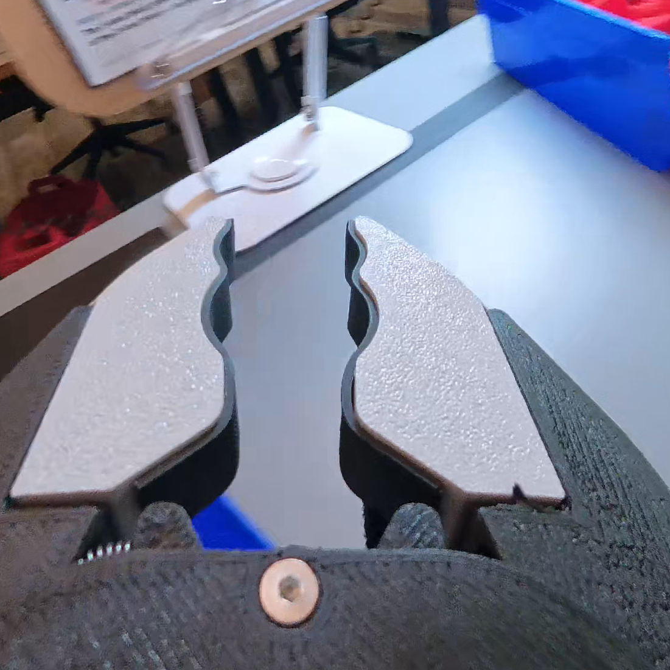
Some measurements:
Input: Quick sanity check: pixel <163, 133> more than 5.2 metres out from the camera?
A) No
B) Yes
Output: A
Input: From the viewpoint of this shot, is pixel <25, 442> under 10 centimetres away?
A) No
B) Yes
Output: B
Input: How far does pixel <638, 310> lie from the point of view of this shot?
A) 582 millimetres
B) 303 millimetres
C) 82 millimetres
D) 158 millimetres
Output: B
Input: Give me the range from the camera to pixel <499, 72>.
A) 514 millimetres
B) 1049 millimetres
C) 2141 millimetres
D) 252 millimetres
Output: A
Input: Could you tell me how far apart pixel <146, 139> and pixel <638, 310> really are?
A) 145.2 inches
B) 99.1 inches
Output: B
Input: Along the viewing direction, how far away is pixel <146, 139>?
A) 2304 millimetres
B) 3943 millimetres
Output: A
